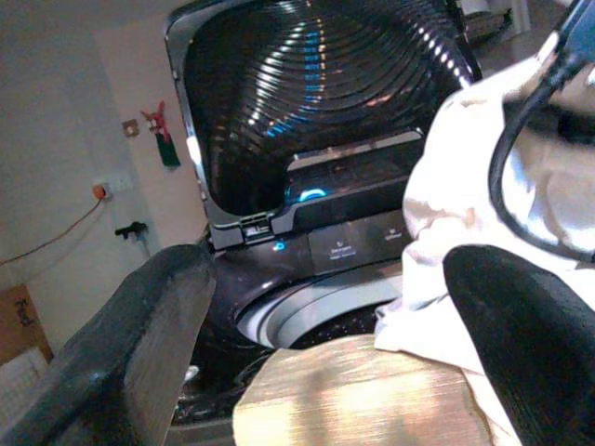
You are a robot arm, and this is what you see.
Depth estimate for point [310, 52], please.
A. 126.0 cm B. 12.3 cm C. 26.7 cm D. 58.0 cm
D
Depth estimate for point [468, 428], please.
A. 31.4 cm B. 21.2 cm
B
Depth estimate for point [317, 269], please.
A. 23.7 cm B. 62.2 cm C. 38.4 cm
B
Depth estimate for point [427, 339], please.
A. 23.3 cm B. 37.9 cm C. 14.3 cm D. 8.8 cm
A
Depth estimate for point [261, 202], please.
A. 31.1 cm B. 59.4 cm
B
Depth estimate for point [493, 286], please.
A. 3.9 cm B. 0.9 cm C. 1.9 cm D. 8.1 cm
D
